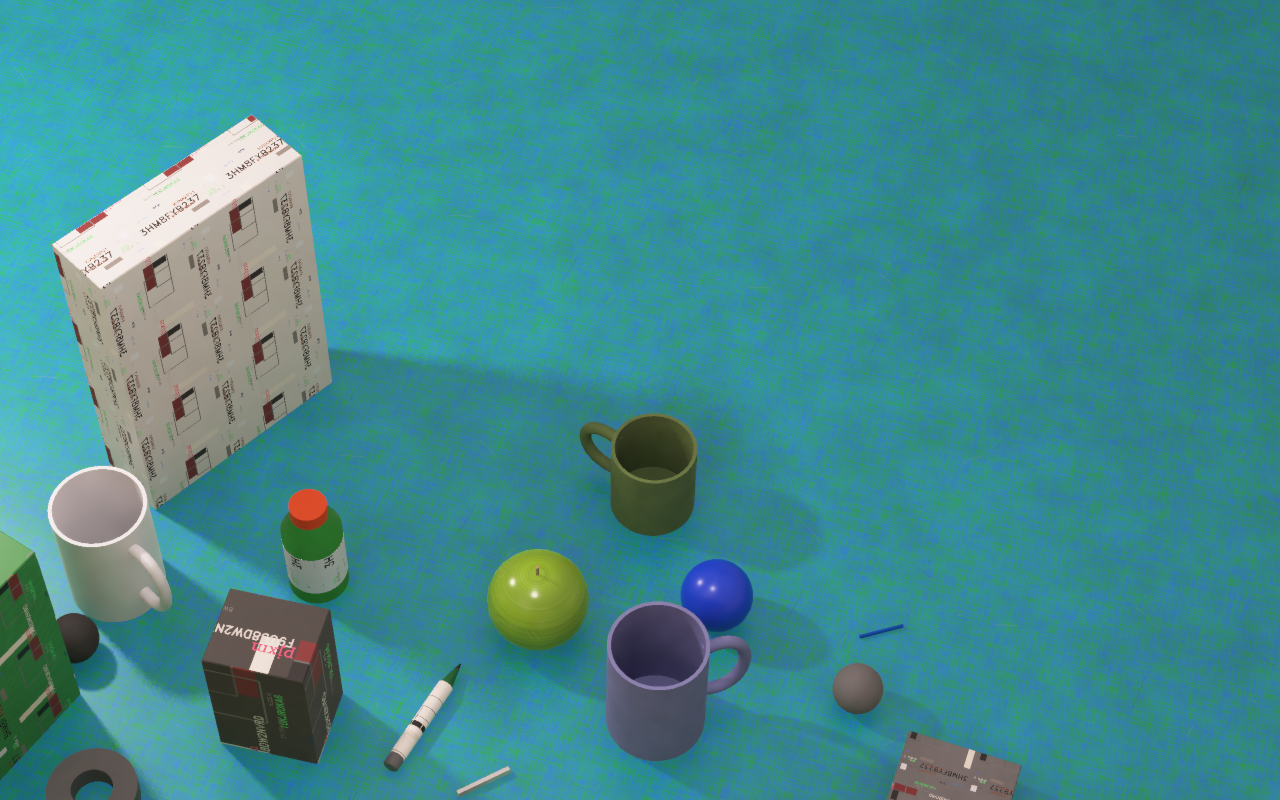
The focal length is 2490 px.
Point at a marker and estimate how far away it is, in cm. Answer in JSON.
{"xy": [420, 721], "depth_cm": 193.9}
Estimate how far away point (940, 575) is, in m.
2.043
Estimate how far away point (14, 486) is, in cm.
208.1
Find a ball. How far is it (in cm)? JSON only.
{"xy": [78, 636], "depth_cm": 195.2}
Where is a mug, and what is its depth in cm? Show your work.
Position in the image: (117, 564)
Edge pixels: (87, 468), (126, 620)
Span in the image = √((126 - 87)² + (620 - 468)²) = 157 px
True span ≈ 12.8 cm
Distance = focal length · true span / span in the image = 2490 · 12.8 / 157 = 203.0 cm
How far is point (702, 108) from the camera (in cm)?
235.3
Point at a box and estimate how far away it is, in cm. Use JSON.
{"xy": [273, 675], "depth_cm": 183.3}
